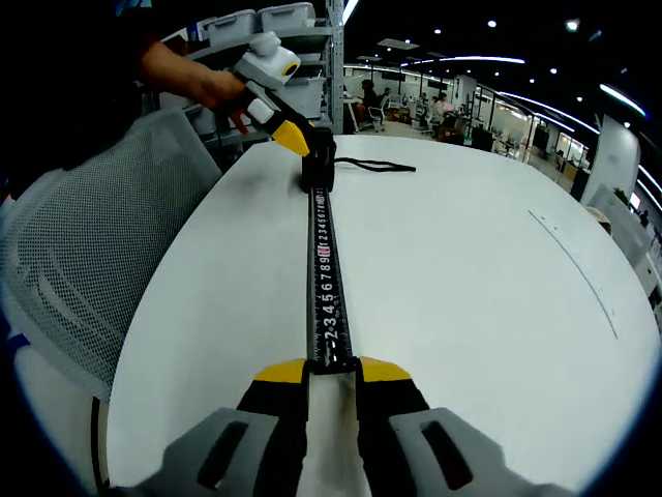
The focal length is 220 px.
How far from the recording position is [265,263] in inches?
7.61

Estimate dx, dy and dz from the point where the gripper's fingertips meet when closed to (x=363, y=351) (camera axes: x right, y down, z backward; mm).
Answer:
(15, 1, -7)

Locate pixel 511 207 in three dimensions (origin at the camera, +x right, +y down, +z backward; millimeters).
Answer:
(314, -86, -288)

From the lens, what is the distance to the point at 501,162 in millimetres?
541

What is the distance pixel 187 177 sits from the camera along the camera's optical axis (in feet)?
1.012

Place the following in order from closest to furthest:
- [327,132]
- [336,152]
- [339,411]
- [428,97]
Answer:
[339,411]
[327,132]
[336,152]
[428,97]

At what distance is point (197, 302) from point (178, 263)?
7.0 centimetres

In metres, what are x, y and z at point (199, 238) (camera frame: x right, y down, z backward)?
(-0.162, -0.021, -0.225)

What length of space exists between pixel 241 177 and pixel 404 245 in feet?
1.028

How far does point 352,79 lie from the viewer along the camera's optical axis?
175.27 inches

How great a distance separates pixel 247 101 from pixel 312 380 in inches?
12.69

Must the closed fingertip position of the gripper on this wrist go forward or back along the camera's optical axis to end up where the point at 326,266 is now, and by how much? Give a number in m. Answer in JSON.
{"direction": "forward", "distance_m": 0.051}

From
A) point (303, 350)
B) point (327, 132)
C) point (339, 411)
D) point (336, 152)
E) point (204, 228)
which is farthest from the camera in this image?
point (336, 152)

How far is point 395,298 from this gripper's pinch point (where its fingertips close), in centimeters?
6.4

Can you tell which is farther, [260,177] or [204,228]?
[260,177]

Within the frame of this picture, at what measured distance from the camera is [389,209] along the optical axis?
26.0cm

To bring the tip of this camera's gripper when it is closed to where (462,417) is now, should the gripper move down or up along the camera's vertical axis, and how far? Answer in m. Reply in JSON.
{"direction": "down", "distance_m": 0.039}

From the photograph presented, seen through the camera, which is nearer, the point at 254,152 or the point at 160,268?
the point at 160,268

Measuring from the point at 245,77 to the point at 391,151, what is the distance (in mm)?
362

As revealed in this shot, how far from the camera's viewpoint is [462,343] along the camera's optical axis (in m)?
0.130

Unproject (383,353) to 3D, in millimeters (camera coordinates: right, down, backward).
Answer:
(32, 64, -130)

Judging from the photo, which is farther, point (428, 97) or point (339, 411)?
point (428, 97)

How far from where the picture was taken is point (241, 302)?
161mm

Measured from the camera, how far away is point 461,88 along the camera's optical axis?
12.635 ft

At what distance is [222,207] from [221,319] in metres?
0.189

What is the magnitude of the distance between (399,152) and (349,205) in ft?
0.968

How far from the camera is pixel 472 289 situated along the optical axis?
165mm
